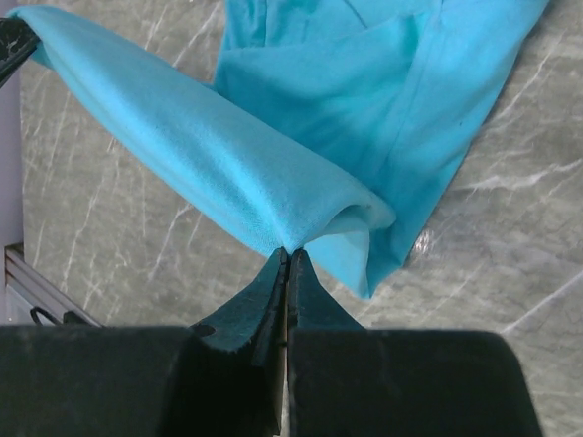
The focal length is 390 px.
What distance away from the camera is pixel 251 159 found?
0.507ft

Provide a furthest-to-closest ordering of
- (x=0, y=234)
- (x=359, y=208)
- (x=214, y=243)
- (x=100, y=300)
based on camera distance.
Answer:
(x=0, y=234) → (x=100, y=300) → (x=214, y=243) → (x=359, y=208)

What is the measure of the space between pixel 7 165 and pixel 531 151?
2.370 ft

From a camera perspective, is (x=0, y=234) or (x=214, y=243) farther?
(x=0, y=234)

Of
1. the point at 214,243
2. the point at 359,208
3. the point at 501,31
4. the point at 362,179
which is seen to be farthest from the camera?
the point at 214,243

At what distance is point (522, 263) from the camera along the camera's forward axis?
0.249 metres

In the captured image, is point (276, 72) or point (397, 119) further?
point (276, 72)

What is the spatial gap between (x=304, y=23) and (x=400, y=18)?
0.255ft

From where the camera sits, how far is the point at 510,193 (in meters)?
0.245

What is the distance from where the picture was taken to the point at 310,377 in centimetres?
3.1

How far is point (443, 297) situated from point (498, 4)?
0.191 meters

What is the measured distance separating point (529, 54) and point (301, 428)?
0.266 m

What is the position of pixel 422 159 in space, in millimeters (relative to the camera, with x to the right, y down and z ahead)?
(88, -40, 257)

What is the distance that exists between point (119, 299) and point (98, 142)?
0.203m

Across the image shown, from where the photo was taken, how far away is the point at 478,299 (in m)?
0.268

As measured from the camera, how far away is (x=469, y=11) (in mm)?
214

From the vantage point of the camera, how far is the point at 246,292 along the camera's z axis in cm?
9.9

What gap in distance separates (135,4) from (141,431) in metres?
0.462

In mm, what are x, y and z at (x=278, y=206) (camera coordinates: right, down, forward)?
(-5, -5, 142)

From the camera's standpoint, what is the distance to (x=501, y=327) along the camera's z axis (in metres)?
0.264

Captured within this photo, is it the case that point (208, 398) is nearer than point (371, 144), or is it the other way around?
point (208, 398)

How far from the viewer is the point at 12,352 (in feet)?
0.110

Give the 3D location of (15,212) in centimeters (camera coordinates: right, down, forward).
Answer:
(-46.6, -1.1, 66.9)
